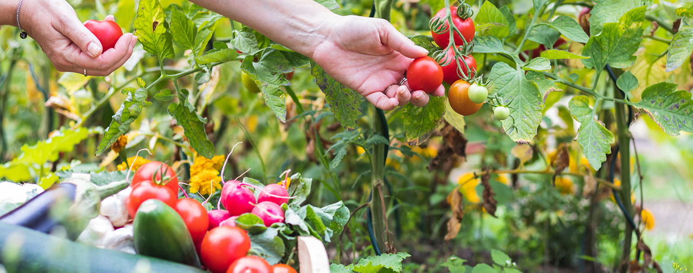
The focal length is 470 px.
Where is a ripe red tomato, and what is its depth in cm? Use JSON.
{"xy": [150, 194], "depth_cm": 53.9}
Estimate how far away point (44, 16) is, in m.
0.800
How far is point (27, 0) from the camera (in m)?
0.805
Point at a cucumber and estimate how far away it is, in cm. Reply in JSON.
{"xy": [163, 234], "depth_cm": 49.5}
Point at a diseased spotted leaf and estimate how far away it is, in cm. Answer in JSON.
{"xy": [590, 132], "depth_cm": 72.7}
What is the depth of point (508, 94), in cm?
70.8
